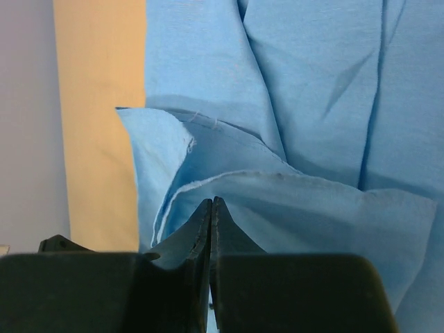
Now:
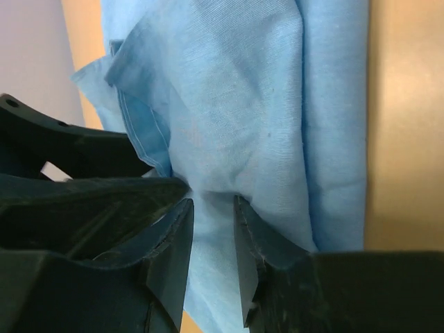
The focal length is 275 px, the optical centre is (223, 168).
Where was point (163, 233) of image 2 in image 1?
on the gripper
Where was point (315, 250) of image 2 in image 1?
on the gripper
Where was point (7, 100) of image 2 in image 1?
moved
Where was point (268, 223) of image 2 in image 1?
on the gripper
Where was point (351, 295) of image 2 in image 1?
on the gripper
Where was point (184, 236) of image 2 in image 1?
on the gripper
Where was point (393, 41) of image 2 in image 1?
out of view
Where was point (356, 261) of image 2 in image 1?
on the gripper
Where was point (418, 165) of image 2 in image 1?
out of view
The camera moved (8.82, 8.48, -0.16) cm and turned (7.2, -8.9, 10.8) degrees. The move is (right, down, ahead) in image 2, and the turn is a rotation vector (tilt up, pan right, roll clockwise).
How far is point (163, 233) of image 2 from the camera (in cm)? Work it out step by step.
Same point in image 1: it moves with the camera, so can't triangulate
Depth by eye ≈ 9.3 cm
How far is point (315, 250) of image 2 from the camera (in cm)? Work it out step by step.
Same point in image 1: it moves with the camera, so can't triangulate
Depth by eye ≈ 10.4 cm
